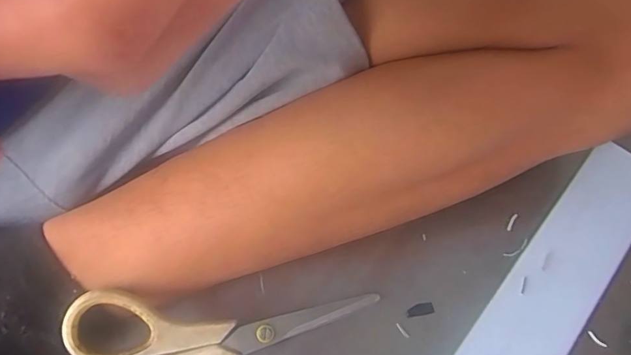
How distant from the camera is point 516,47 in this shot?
0.822 ft

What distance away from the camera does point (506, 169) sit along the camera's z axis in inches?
11.04

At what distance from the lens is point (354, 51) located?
0.261 metres

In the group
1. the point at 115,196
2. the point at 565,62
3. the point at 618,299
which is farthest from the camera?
the point at 618,299

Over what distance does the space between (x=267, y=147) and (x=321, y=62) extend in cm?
5.7

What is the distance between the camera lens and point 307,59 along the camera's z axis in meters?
0.257

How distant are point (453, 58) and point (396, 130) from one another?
0.177ft

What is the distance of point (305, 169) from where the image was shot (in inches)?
9.79

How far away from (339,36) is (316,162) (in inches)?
2.76

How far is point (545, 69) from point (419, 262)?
137 mm

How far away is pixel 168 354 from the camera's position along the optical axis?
0.256 m

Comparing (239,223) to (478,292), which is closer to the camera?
(239,223)

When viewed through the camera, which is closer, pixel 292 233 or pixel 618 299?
pixel 292 233

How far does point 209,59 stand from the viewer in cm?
28.0

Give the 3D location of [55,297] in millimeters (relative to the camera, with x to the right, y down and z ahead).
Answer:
(-142, 65, 250)

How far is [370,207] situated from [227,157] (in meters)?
0.086

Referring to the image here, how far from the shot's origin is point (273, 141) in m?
0.253

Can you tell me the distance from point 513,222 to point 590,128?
0.084m

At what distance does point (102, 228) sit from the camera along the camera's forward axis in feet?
0.866

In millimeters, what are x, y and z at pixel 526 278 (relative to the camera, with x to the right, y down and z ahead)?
(133, 64, 303)

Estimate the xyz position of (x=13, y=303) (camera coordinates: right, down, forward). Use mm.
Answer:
(-160, 66, 243)

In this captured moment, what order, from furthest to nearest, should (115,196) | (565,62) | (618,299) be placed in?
(618,299) > (115,196) > (565,62)

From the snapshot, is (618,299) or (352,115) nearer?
(352,115)
